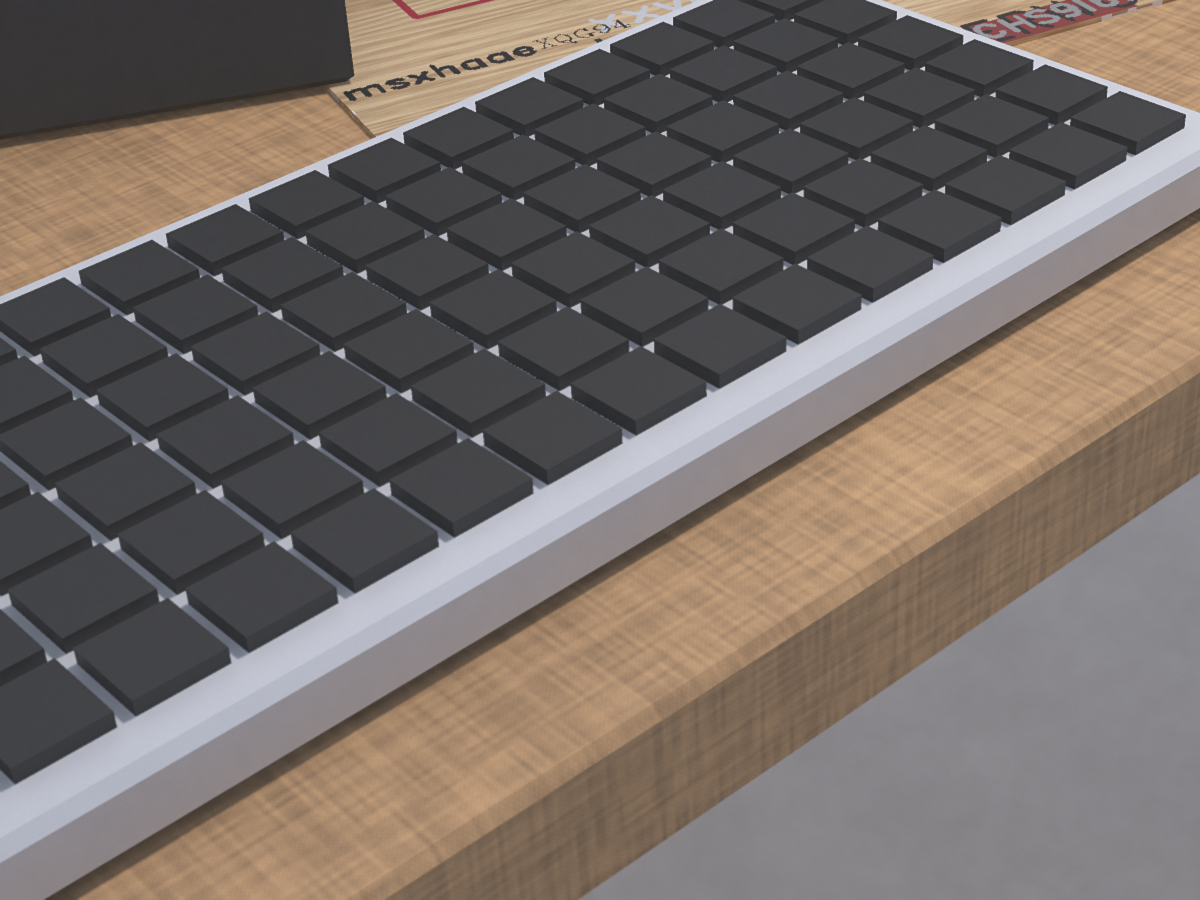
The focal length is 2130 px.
[INFO] the keyboard @ (498,371) distance from viewpoint (inches): 14.2
[INFO] the spot at (659,222) depth value (inches): 15.7
[INFO] the spot at (187,699) range from camera (inches): 11.8
[INFO] the spot at (659,222) / the keyboard @ (498,371) distance (inches): 2.2
[INFO] measured depth of the spot at (46,735) (inches): 11.4
[INFO] distance from camera to the spot at (783,150) (inches): 16.5
[INFO] the spot at (773,284) depth from viewpoint (inches): 14.9
